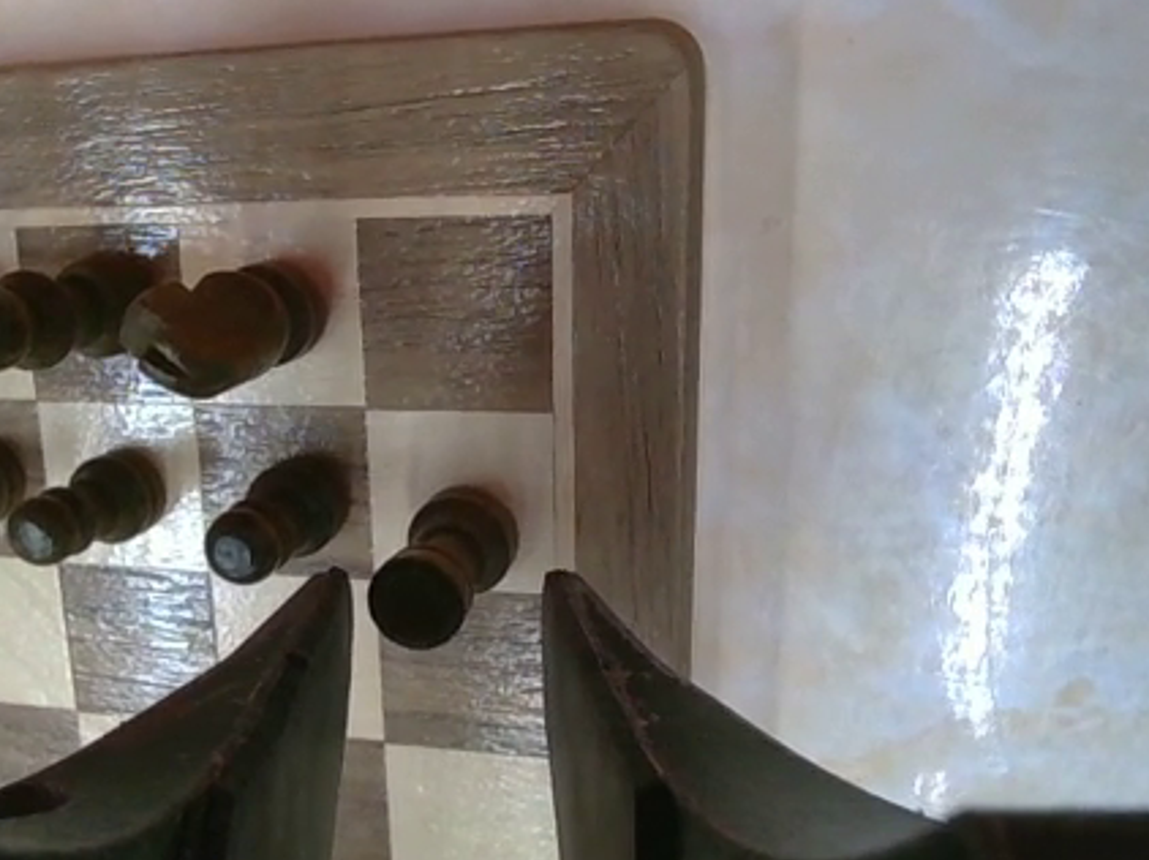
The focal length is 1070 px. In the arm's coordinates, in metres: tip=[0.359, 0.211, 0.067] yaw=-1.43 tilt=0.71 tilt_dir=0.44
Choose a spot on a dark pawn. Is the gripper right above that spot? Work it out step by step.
Dark pawn: pixel (458, 553)
Spot straight below the gripper: (446, 599)
Error right in the picture ≈ 0.001 m
Error up in the picture ≈ 0.005 m
Picture right, in the arm's axes = (cos(yaw), sin(yaw)) = (cos(-1.43), sin(-1.43)) = (0.140, -0.990)
Picture up, in the arm's axes = (-sin(yaw), cos(yaw)) = (0.990, 0.140)
Move = error right × picture right + error up × picture up = 0.001 × (0.140, -0.990) + 0.005 × (0.990, 0.140) = (0.005, 0.000) m
Target = tip + move = (0.359, 0.211) + (0.005, 0.000) = (0.364, 0.211) m
Distance to move = √(0.005² + 0.000²) = 0.005 m
Lined up (within 0.02 m)? 0.005 < 0.02, so yes
